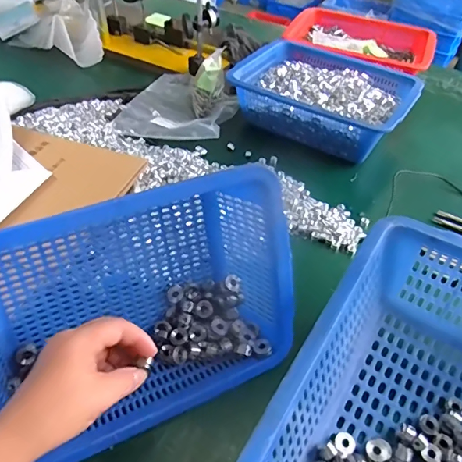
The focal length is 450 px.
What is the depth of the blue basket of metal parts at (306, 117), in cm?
84.2
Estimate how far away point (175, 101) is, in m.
0.777
